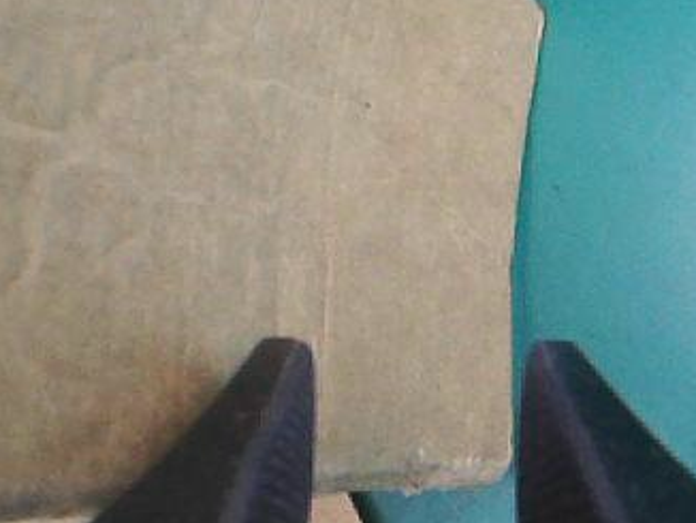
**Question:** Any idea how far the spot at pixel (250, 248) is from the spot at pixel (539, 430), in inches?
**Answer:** 1.8

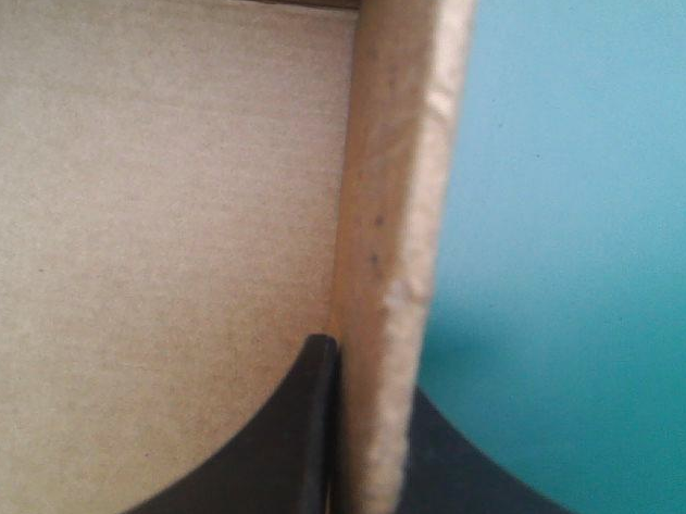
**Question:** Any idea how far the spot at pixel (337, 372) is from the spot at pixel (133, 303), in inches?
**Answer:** 2.9

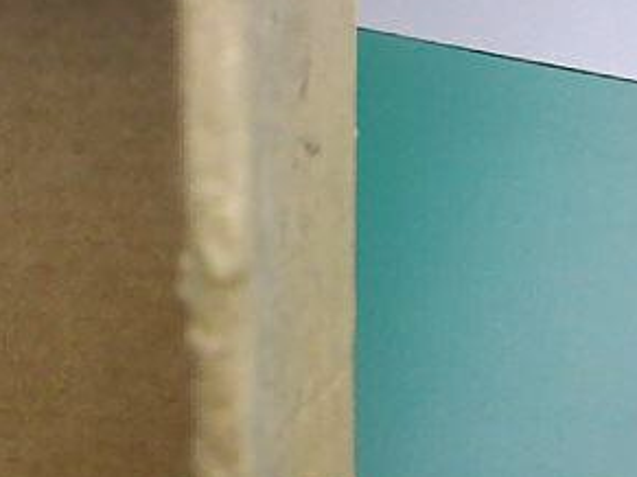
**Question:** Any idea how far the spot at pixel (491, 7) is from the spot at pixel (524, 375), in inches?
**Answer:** 9.8

